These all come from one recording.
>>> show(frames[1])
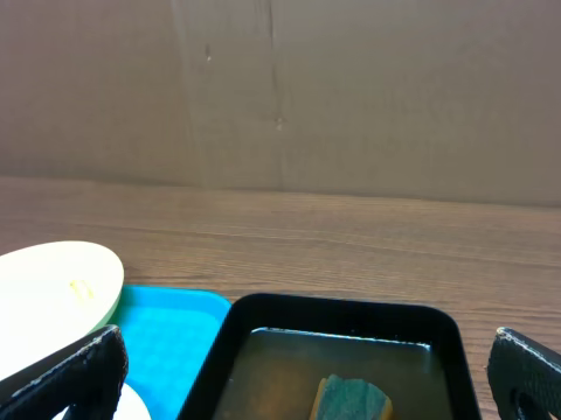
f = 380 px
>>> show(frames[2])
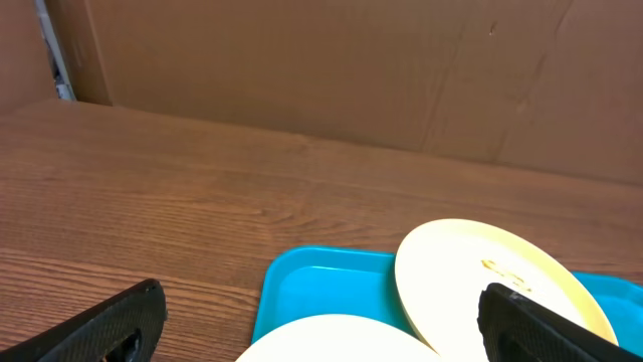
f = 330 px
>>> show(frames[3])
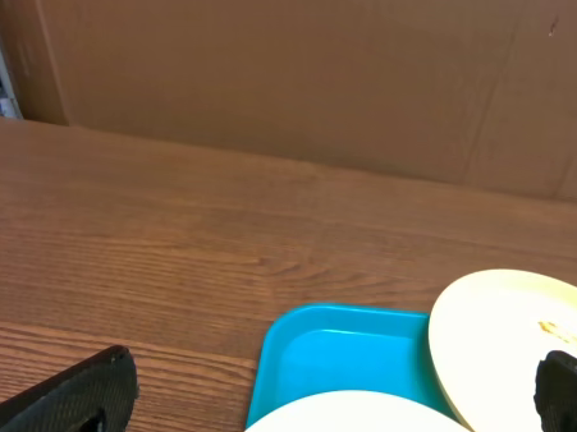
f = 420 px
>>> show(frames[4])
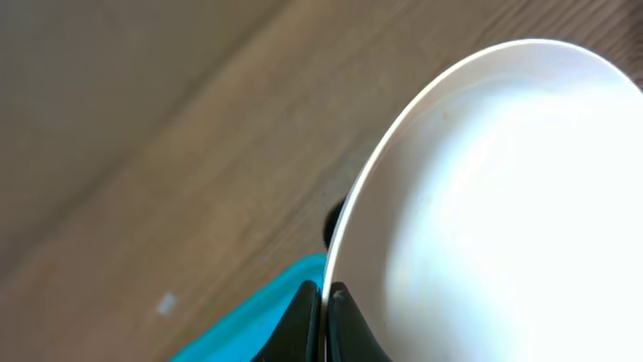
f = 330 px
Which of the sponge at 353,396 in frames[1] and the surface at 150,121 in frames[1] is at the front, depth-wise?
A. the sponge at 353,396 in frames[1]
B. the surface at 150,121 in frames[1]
A.
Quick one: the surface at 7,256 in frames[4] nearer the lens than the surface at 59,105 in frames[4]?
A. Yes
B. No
B.
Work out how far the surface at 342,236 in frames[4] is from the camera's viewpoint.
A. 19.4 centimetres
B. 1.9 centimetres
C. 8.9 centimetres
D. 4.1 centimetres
C.
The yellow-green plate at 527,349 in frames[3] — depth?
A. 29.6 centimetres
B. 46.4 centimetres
A.
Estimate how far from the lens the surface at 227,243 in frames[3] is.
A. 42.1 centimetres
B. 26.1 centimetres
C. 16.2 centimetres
A.
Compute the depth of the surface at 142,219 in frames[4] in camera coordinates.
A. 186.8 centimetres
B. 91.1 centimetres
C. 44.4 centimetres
C.
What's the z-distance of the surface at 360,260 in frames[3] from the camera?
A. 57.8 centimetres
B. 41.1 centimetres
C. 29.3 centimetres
B.
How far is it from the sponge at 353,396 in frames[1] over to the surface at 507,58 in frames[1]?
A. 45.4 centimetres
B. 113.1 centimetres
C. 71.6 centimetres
A.
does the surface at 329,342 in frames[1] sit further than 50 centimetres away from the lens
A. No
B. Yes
A.
